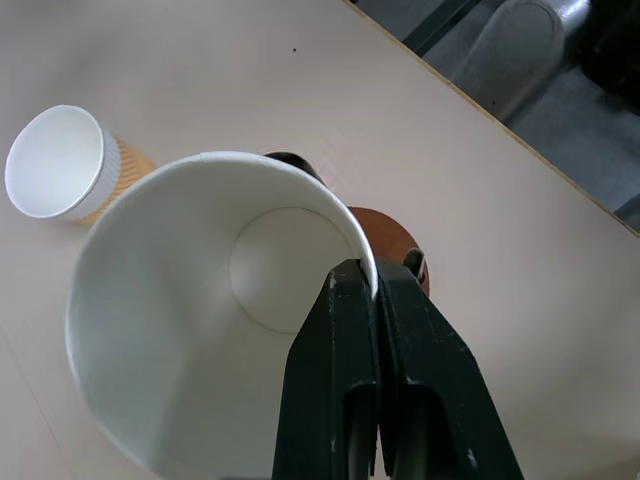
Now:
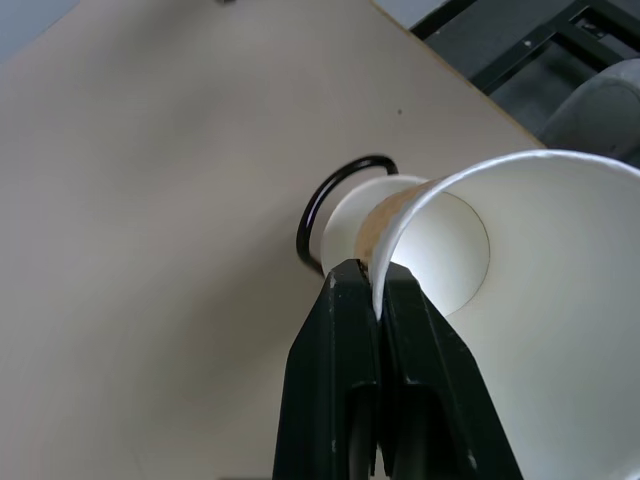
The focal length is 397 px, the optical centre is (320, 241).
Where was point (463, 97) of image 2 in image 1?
[354, 25]
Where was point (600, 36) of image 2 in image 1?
out of view
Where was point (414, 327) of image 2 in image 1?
on the gripper
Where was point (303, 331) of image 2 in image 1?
on the gripper
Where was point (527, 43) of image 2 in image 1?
out of view
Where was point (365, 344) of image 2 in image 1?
on the gripper
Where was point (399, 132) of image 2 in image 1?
[293, 70]
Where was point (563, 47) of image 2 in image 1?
out of view
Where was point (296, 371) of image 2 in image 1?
on the gripper
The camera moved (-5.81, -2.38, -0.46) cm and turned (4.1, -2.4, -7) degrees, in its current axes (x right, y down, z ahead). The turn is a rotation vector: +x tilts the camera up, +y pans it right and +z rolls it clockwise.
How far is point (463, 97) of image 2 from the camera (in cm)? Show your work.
In image 1: (354, 25)
Lens distortion: small
With the camera's turn undone = (354, 25) rotated by (-4.1, 2.4, 7) degrees = (393, 66)
Disparity in x = 393 - 463 = -70 px
Pixels from centre = 393 - 320 = 73 px
Depth = (focal length * move right - pixels from centre * move ahead) / disparity = (397 * (-5.81) - 73 * (-0.46)) / (-70) = (-2306.57 - (-33.58)) / (-70) = -2272.99 / (-70) = 32.5 cm
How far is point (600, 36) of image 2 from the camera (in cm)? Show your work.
In image 1: out of view, so can't triangulate
Depth by eye ≈ 100.3 cm
